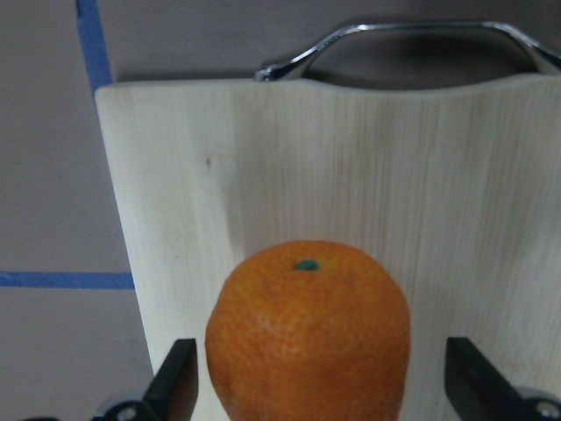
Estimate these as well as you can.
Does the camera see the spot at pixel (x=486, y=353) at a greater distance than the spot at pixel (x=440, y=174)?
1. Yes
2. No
1
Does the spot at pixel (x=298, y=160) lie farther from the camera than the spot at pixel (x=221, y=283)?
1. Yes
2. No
2
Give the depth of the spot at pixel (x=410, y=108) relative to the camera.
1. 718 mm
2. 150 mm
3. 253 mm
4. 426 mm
2
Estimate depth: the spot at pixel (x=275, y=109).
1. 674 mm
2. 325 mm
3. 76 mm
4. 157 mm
4
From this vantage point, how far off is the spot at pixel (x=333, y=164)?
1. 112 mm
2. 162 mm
2
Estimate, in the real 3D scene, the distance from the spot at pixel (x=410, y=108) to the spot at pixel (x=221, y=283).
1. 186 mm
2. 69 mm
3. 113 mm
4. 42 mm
3
